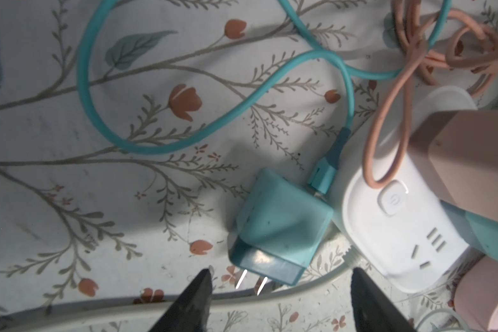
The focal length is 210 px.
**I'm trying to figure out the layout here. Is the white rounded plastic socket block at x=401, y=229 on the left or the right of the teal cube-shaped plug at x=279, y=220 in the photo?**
right

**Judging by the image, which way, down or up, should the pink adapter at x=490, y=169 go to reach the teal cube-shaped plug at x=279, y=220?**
down

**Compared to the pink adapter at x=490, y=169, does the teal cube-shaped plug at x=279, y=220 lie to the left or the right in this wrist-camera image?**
left

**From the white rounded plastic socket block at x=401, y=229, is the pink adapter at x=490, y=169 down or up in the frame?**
up

